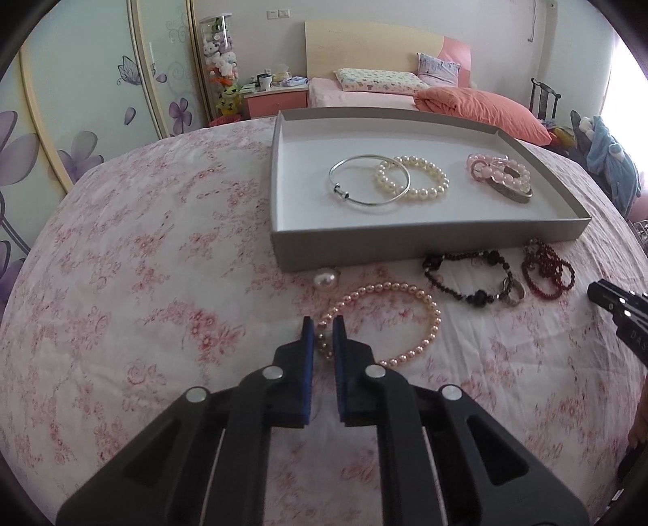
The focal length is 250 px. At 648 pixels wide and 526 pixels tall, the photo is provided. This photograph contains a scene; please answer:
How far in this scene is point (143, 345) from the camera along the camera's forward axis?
12.0 centimetres

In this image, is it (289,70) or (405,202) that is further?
(289,70)

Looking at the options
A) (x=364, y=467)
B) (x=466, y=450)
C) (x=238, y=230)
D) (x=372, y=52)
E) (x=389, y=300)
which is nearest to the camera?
(x=466, y=450)

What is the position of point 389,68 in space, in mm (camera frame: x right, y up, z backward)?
(559, 1642, -1559)

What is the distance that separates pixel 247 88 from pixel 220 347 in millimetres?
2006

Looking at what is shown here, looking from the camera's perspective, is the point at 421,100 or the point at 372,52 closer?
the point at 421,100

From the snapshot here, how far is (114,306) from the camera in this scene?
0.135 meters

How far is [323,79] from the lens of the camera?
1.560 metres

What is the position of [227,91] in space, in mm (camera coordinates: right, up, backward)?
(-744, 1354, -1496)

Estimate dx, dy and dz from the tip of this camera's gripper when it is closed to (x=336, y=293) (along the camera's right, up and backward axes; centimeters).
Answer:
(0.8, 1.8, -1.3)

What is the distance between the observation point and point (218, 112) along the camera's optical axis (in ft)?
5.383

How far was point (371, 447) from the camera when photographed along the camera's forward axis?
91 millimetres

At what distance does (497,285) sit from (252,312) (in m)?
0.163

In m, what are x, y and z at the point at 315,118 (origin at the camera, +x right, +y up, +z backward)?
(-0.009, 0.174, -0.261)

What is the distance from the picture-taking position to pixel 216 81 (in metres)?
1.428

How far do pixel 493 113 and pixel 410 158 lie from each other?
1.132 meters

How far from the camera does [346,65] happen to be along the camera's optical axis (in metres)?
1.536

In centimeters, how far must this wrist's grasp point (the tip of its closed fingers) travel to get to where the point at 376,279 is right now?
4.6

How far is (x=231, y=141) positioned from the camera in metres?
0.279

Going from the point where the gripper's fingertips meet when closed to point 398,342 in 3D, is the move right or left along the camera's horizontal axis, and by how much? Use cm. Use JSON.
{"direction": "right", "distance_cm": 4.1}

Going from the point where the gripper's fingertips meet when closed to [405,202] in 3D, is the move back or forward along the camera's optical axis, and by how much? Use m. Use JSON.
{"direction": "forward", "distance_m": 0.061}

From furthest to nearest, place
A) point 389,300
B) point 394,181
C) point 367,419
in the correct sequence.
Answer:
point 394,181 → point 389,300 → point 367,419

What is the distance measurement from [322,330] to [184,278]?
0.099 meters

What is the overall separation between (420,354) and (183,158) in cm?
32.8

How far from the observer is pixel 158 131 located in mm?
1069

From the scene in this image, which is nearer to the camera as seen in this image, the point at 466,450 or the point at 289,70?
the point at 466,450
